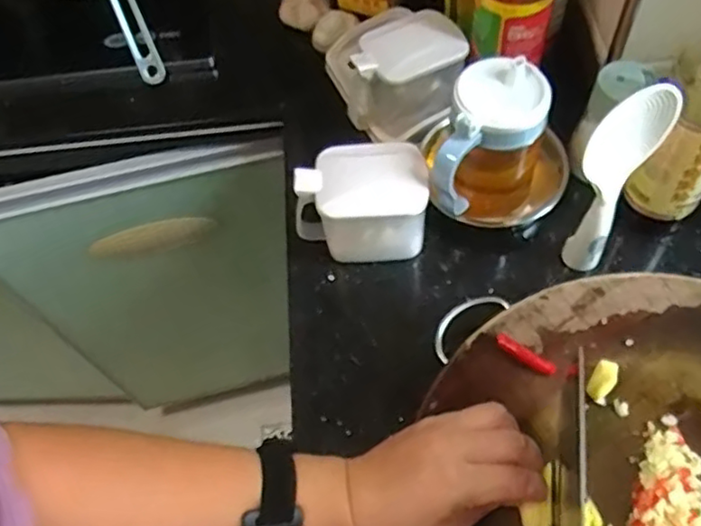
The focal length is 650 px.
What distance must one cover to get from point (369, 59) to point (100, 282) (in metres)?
0.555

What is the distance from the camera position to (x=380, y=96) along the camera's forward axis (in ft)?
2.107

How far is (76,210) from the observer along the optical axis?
2.538ft

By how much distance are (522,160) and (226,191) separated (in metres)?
0.379

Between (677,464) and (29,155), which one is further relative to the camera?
(29,155)

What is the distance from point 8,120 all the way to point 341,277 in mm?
446

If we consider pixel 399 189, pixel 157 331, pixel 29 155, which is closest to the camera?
pixel 399 189

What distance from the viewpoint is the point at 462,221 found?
1.935ft

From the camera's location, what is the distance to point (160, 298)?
1029 mm

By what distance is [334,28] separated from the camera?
71.5cm

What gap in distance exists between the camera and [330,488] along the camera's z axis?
40.7 centimetres

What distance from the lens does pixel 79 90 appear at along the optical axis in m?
0.747

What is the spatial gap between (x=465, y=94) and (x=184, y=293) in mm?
649

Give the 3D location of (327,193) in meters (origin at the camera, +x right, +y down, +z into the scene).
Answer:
(-0.019, -0.057, 0.538)

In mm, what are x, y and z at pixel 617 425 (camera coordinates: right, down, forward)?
(188, 114, 455)

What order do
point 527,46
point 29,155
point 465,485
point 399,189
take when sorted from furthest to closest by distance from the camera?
point 29,155, point 527,46, point 399,189, point 465,485

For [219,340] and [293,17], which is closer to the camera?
[293,17]

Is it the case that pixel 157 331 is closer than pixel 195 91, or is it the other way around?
pixel 195 91

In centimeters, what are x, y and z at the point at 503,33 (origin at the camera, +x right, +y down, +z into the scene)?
(13.4, -20.1, 57.0)

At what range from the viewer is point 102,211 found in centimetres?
78.6

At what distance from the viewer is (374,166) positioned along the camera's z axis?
1.770 ft

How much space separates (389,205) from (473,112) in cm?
9.8

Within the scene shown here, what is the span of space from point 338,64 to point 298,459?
1.507 ft
